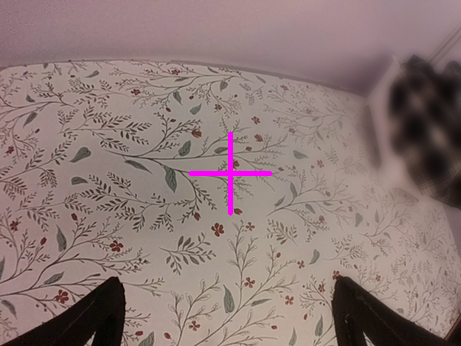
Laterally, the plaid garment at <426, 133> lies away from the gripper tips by 36cm right.
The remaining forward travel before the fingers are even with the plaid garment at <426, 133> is 27cm.
